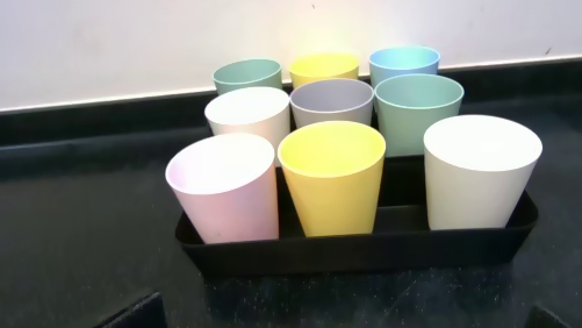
Between the white cup at [482, 171] and the tray at [356, 251], the one that lies farther from the camera is the tray.
The yellow cup at [332, 176] has a width of 7 cm.
Side to side, the width of the pink cup at [225, 190] is about 7 cm.
